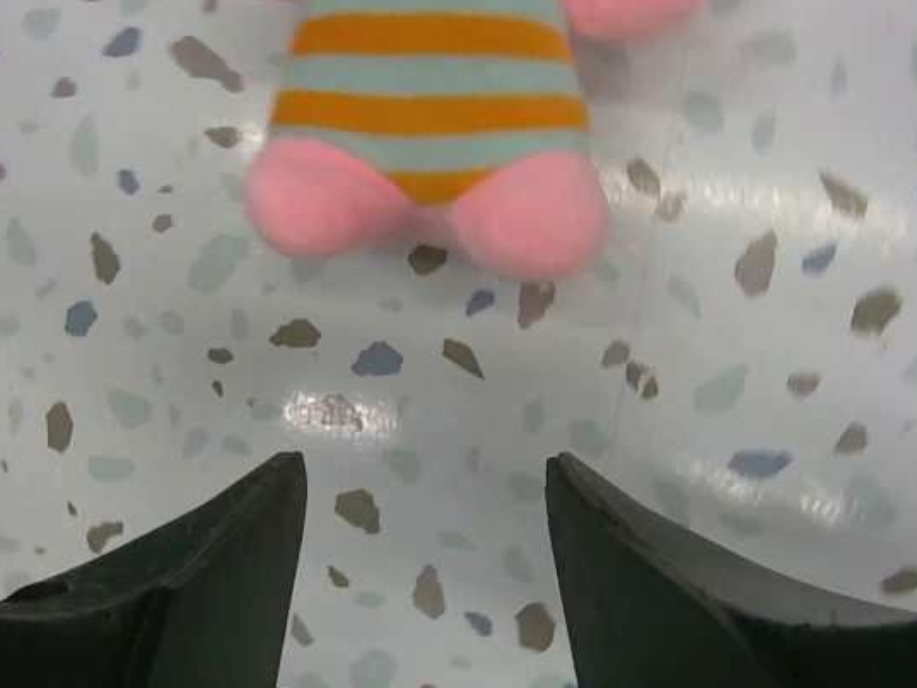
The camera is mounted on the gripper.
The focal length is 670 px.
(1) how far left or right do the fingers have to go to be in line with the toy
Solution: right: 0.1 centimetres
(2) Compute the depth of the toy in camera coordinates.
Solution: 15.6 centimetres
